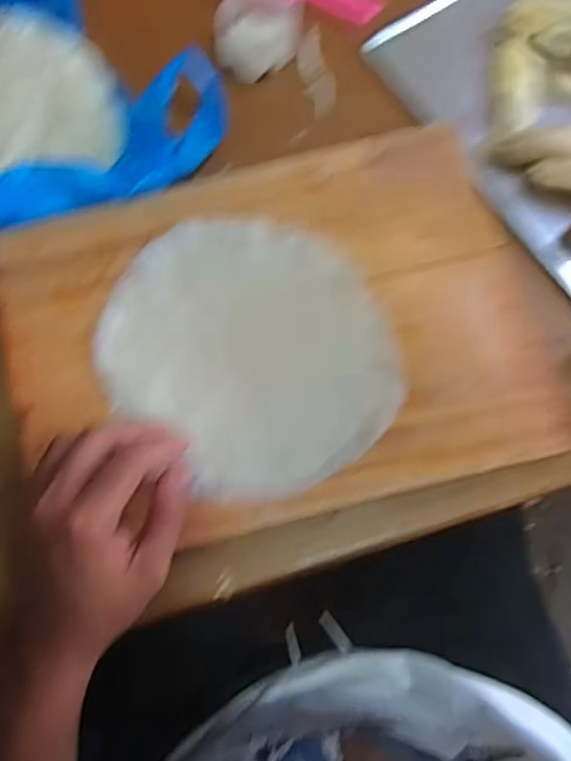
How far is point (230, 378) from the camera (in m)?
0.413
